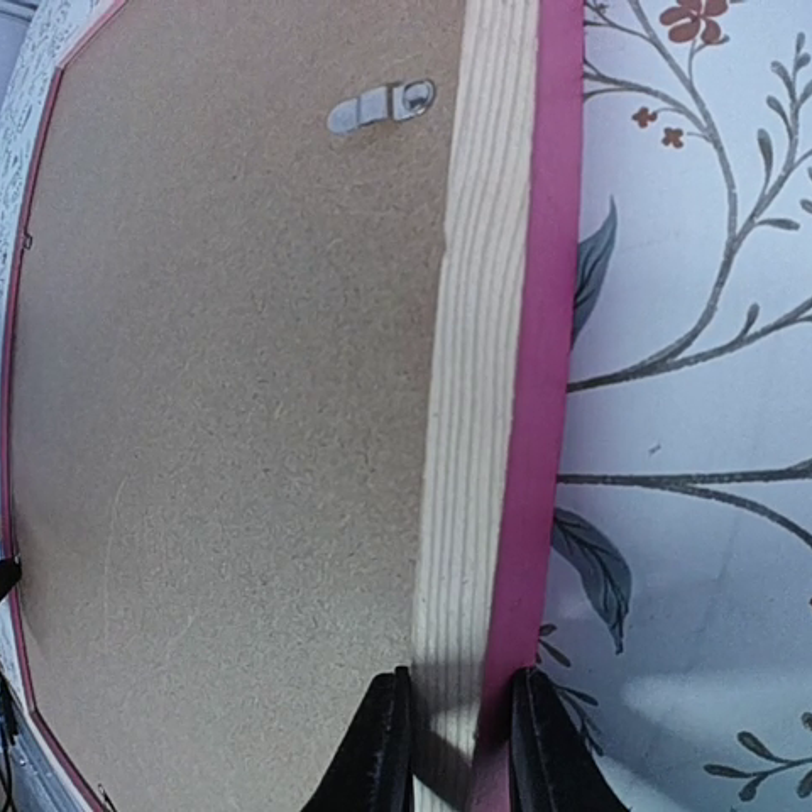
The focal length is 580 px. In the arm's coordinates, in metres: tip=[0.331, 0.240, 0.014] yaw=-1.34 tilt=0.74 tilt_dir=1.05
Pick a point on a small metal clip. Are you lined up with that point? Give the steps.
Small metal clip: at (389, 102)
Where the gripper would land if lowered straight down: (462, 699)
Error right in the image ≈ -0.014 m
Error up in the image ≈ 0.114 m
Image right, in the arm's axes = (cos(yaw), sin(yaw)) = (cos(-1.34), sin(-1.34)) = (0.229, -0.973)
Image up, in the arm's axes = (-sin(yaw), cos(yaw)) = (0.973, 0.229)
Move = error right × image right + error up × image up = -0.014 × (0.229, -0.973) + 0.114 × (0.973, 0.229) = (0.108, 0.040) m
New position = tip + move = (0.331, 0.240) + (0.108, 0.040) = (0.439, 0.280) m
Length of the move = √(0.108² + 0.040²) = 0.115 m
Lined up (within 0.02 m)? 0.115 ≥ 0.02, so no
